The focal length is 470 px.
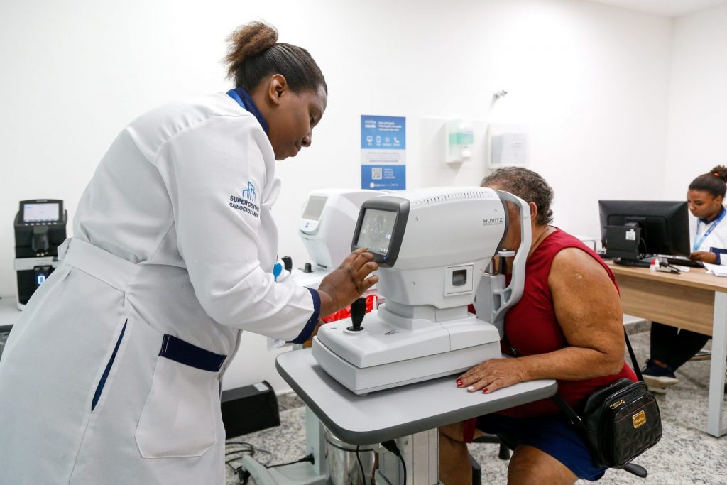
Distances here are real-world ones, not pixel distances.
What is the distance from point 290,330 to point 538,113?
3.17 metres

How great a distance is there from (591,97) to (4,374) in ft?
13.3

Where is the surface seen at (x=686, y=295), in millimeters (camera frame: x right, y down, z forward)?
(1735, 286, 2537)

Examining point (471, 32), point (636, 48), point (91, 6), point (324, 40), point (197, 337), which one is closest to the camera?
point (197, 337)

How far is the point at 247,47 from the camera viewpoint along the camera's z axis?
1.03 m

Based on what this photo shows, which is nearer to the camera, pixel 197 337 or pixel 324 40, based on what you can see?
pixel 197 337

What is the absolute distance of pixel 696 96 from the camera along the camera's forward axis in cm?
400

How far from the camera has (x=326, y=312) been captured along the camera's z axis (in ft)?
3.26

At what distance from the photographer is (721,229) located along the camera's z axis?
3168 mm

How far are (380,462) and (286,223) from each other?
1534 mm

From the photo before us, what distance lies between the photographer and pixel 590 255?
4.35ft

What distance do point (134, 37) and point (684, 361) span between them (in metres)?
3.59

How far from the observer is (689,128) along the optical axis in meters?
4.07

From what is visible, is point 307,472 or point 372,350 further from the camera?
point 307,472

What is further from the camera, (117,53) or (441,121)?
(441,121)

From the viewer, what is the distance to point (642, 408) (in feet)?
4.14

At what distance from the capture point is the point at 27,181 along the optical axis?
2121mm

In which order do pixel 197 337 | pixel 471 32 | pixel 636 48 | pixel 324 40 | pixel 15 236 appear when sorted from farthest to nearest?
pixel 636 48 > pixel 471 32 > pixel 324 40 > pixel 15 236 > pixel 197 337

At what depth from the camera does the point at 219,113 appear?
84 centimetres

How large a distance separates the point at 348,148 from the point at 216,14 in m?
0.97

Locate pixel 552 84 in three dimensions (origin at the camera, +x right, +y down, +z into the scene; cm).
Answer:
(143, -119, 356)

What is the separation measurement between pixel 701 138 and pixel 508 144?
201cm

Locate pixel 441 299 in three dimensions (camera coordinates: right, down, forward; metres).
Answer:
(0.19, 0.13, 1.12)
